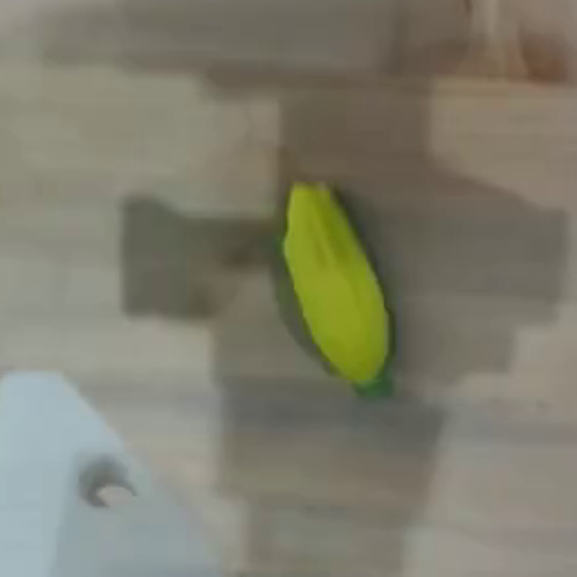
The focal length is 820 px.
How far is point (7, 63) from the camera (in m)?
0.342
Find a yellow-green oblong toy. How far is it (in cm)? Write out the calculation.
Location: (335, 288)
Endpoints: (295, 306), (376, 273)
Apparent size = √((376 - 295)² + (306 - 273)²) = 87 px
Physical size ≈ 3.5 cm
Depth = focal length · physical size / apparent size = 820 · 3.5 / 87 = 33.0 cm
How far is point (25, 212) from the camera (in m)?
0.350
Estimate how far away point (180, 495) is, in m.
0.369
